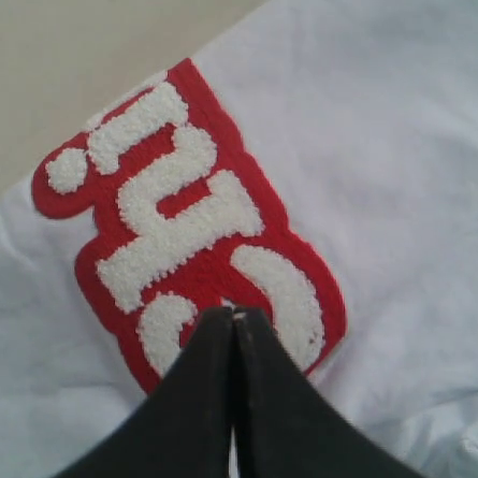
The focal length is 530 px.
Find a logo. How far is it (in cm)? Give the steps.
Location: (179, 231)
Edges: (96, 314), (278, 196)
Size in pixels = √((278 − 96)² + (314 − 196)²) = 217 px
Real size ≈ 8.7 cm
Distance from the camera = focal length × real size ÷ size in pixels = 530 × 8.7 ÷ 217 = 21.2 cm
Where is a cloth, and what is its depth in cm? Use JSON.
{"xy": [425, 187], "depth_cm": 20.3}
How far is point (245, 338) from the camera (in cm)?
9.9
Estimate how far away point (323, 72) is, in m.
0.222
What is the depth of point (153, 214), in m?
0.207
